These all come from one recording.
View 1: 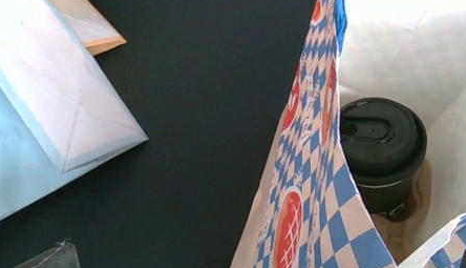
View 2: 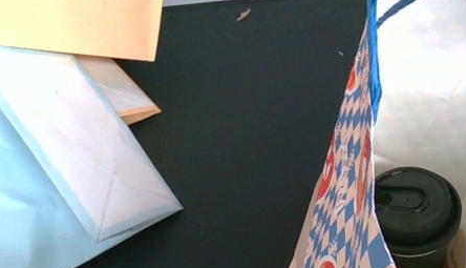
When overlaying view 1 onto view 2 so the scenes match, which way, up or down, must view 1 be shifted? down
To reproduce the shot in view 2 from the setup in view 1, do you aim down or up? up
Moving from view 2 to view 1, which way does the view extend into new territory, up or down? down
